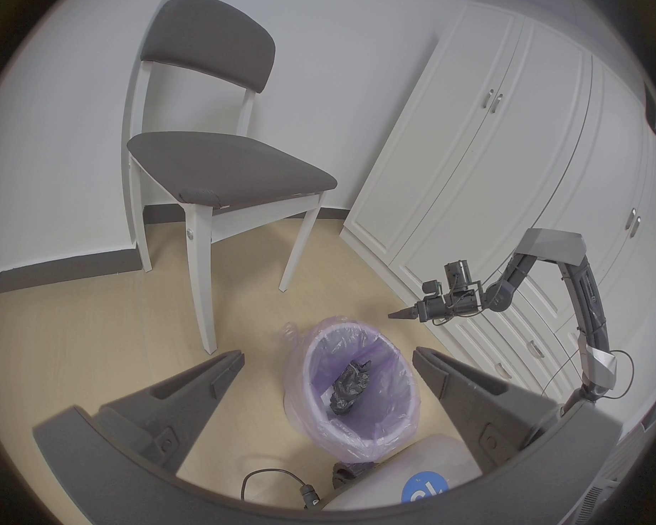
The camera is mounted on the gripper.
camera-to-spot at (x=328, y=364) distance ... 12.9 inches.
closer one (the spot at (x=370, y=166), the spot at (x=269, y=100)) ... The spot at (x=269, y=100).
the spot at (x=159, y=272) depth (from camera) ... 19.1 inches.
